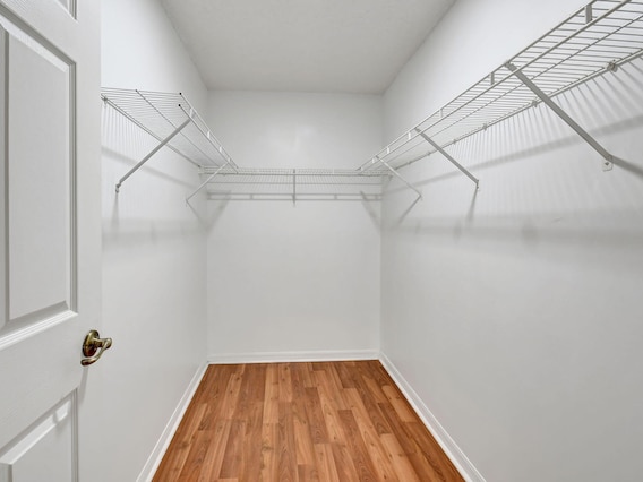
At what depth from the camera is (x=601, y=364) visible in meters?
0.97

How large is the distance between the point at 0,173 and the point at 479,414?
74.4 inches

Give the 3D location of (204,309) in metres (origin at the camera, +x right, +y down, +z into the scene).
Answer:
(-1.02, 0.59, 2.68)

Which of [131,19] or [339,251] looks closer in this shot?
[131,19]

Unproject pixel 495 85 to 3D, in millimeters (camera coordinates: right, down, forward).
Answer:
(483, -434, 906)

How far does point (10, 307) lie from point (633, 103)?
1508 millimetres

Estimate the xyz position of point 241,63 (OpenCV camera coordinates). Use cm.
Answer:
(-60, -132, 233)

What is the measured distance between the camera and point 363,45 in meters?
2.13

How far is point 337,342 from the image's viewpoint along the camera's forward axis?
2926 millimetres

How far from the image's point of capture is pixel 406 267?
240cm

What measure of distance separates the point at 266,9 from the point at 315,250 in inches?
71.0

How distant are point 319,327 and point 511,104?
224 cm

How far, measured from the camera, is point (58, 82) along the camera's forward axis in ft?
2.19

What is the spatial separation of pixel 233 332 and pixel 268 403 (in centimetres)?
82

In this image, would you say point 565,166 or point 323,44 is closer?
point 565,166

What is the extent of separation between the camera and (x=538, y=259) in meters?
1.19

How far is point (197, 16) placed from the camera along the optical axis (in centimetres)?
180

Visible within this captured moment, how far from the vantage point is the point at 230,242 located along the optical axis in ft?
9.14

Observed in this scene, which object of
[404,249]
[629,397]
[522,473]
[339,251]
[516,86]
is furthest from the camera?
[339,251]

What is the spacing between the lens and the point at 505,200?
4.42 ft

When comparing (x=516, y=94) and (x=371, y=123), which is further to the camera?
(x=371, y=123)

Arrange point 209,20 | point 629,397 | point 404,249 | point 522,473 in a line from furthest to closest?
point 404,249
point 209,20
point 522,473
point 629,397

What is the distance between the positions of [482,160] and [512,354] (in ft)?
2.81
